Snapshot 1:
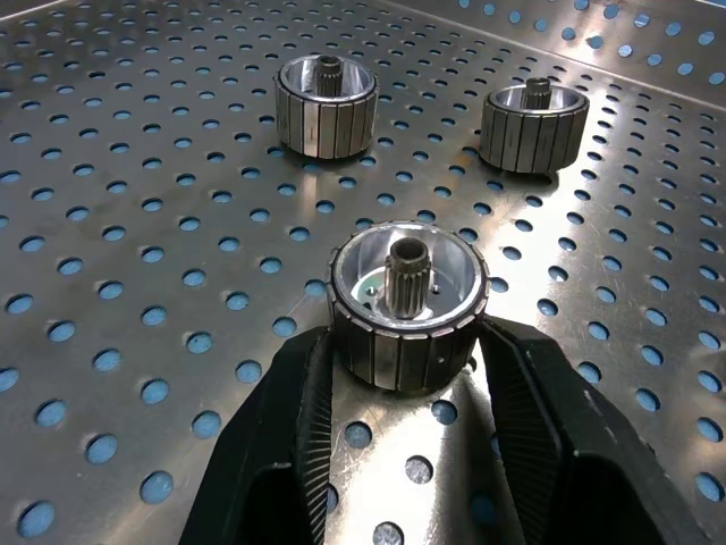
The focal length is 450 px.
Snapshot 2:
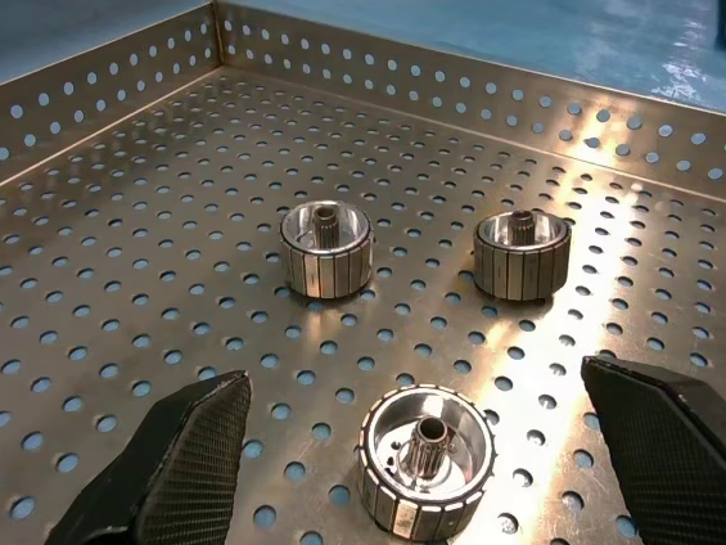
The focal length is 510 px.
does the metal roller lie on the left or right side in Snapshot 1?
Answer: right
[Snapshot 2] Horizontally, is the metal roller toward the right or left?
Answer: right
